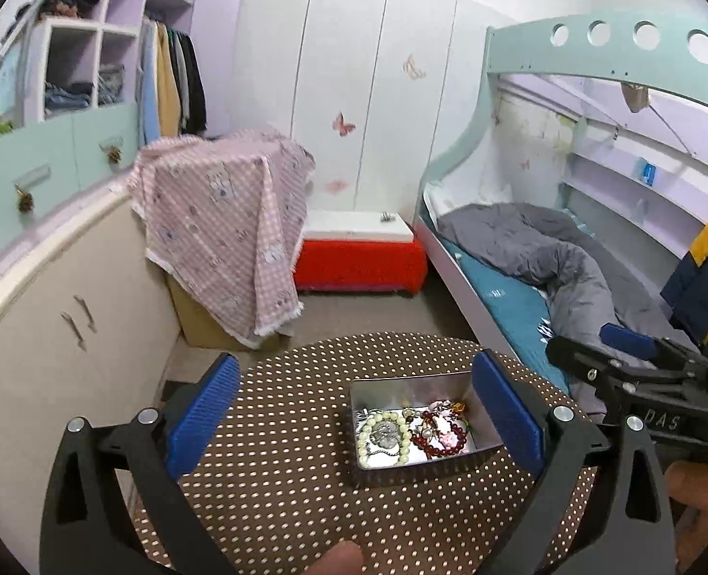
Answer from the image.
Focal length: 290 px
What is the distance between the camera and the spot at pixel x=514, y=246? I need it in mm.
about 1171 millimeters
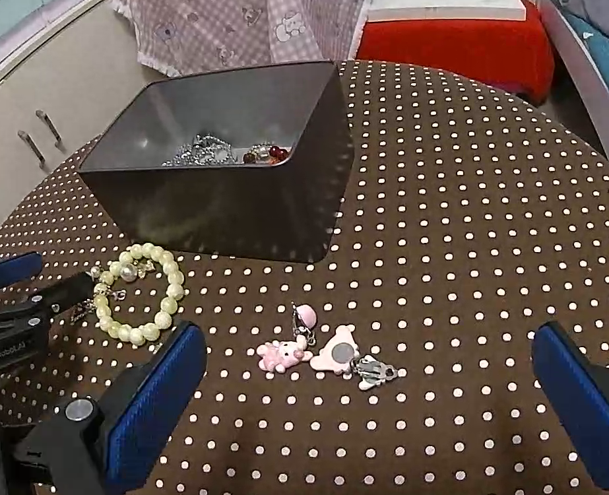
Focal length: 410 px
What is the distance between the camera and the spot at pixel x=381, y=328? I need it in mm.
about 183 millimeters
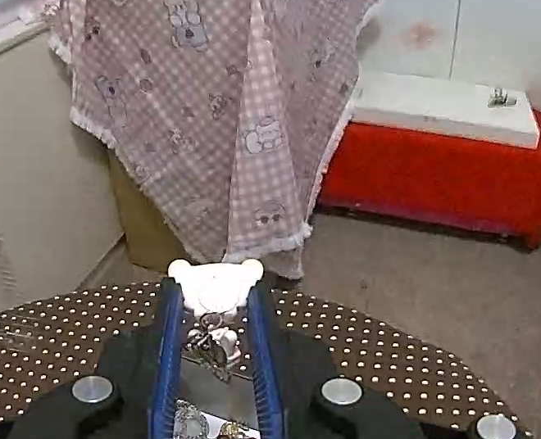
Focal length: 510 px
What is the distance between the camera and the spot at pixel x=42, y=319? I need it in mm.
about 394 millimeters
